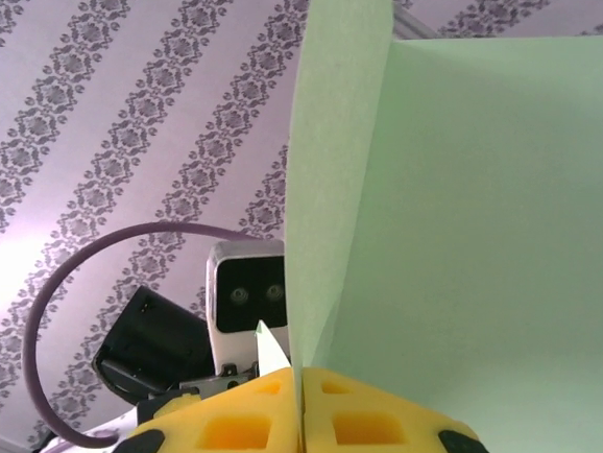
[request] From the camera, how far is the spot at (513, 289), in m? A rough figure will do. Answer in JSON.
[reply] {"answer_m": 0.18}
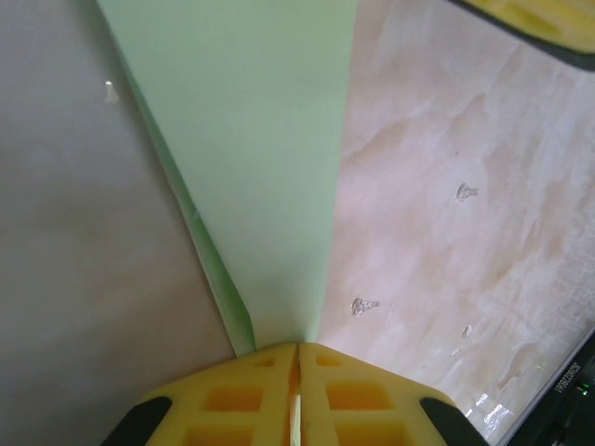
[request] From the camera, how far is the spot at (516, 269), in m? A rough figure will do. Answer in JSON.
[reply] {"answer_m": 0.17}
